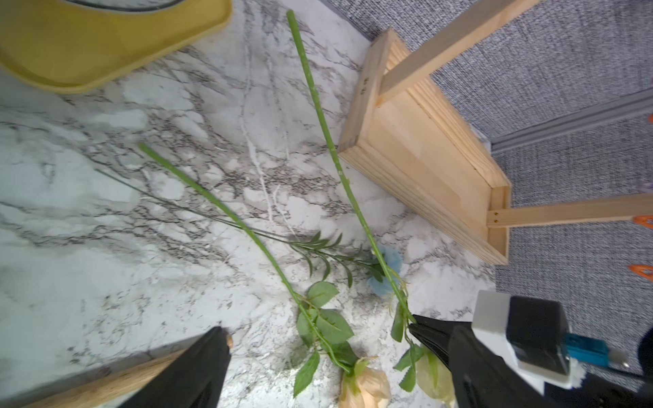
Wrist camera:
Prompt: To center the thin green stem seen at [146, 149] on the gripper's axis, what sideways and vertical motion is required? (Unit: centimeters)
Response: left 18.1 / up 3.6

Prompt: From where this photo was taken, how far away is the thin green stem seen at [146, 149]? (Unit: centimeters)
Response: 22.0

